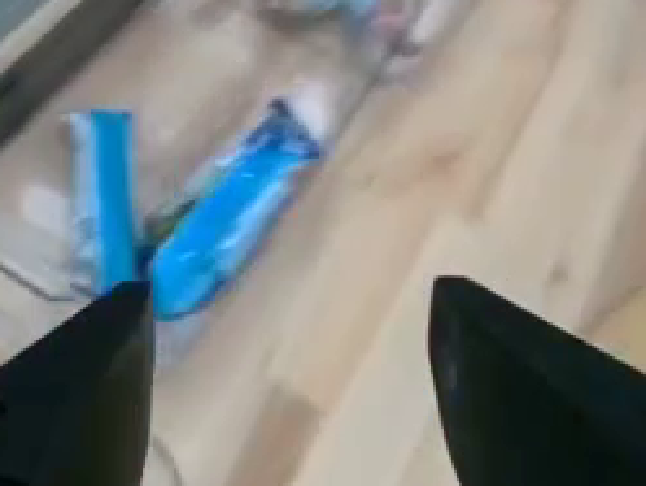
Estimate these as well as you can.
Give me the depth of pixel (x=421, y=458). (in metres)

0.424

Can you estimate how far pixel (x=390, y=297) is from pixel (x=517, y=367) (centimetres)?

38.1

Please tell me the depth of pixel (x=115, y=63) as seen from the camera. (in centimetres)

49.4

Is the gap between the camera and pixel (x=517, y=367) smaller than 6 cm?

no

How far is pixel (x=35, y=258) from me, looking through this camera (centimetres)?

41.9

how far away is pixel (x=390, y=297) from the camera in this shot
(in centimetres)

46.5

